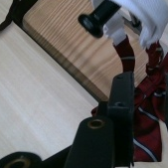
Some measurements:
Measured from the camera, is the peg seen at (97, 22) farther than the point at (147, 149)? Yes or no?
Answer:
no
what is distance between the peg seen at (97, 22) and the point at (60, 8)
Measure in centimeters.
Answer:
23.7 centimetres
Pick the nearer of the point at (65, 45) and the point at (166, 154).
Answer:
the point at (166, 154)
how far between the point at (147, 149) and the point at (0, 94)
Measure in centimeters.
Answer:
21.5 centimetres
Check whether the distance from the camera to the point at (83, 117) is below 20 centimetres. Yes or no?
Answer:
no
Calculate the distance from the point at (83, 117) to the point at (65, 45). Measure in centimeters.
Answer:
10.0 centimetres
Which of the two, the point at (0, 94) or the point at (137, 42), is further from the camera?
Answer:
the point at (0, 94)
